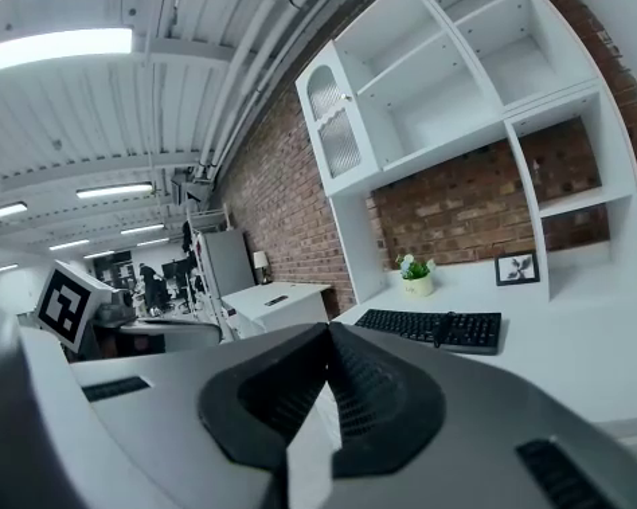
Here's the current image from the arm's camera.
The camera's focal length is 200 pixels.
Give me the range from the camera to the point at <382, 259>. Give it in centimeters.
107.9cm.
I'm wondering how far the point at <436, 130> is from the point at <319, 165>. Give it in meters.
0.509m.
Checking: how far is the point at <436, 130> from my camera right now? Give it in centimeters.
62.3cm.
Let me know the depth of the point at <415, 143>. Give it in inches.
27.7in.
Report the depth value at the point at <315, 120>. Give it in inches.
30.4in.
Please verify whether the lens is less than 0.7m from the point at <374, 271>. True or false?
False.
